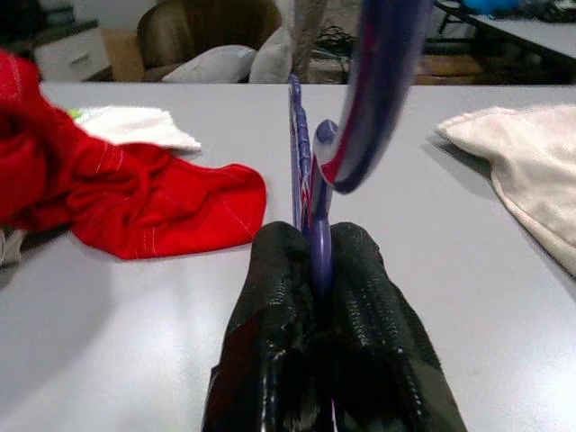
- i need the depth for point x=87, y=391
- About 0.197 m from the camera.
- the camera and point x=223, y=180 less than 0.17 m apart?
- no
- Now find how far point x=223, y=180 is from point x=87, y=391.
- About 0.216 m apart.
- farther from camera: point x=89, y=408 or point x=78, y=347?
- Point x=78, y=347, I'd say.
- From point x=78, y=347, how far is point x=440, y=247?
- Looks like 0.263 m.
